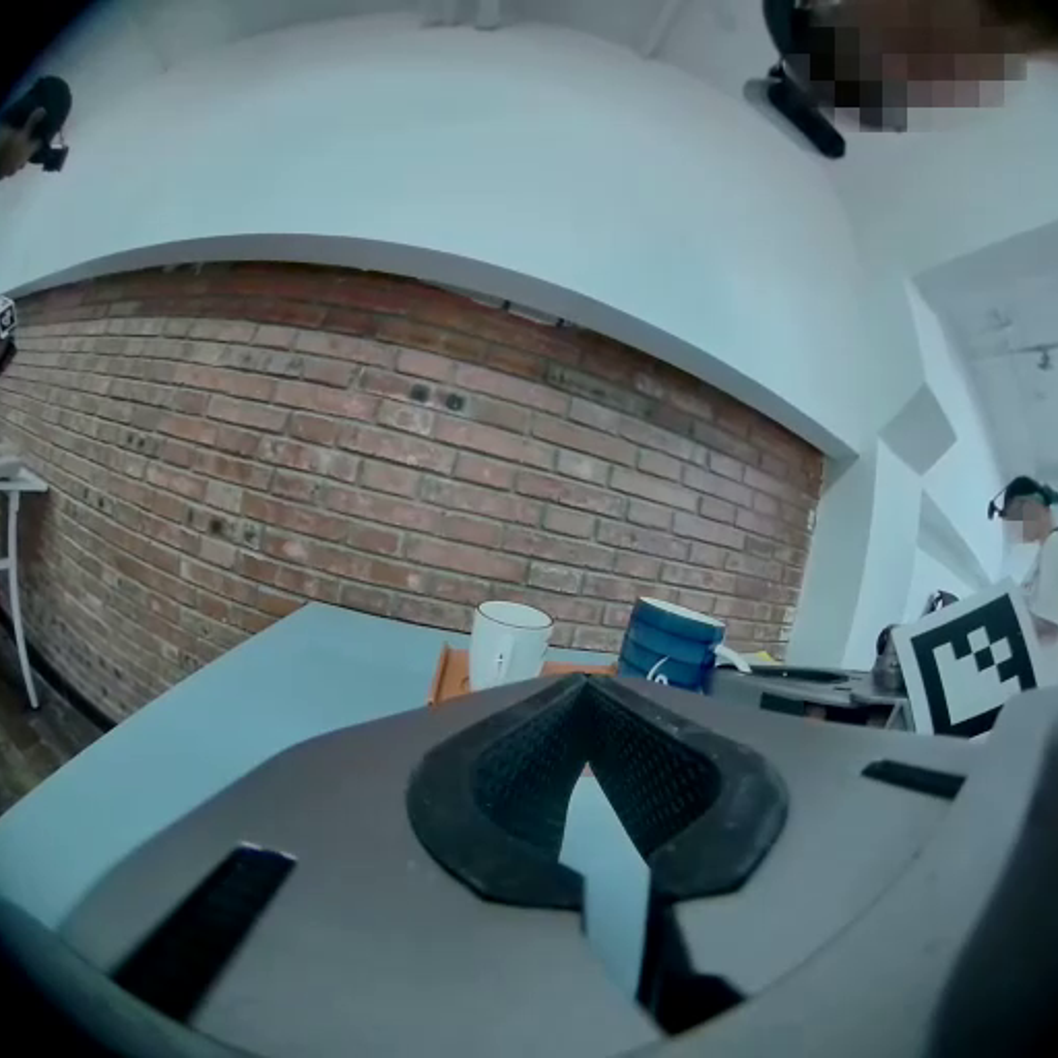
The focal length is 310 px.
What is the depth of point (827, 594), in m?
0.760
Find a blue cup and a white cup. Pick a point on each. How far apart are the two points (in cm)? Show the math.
Blue cup: at (672, 647), depth ≈ 19.8 cm
White cup: at (509, 641), depth ≈ 25.5 cm
Offset across the image ≈ 12.4 cm
Depth offset = 25.5 - 19.8 = 5.7 cm
Distance = √(offset across the image² + depth offset²) = √(12.4² + 5.7²) = 13.6 cm
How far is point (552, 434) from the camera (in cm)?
61.2
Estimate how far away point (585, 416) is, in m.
0.629
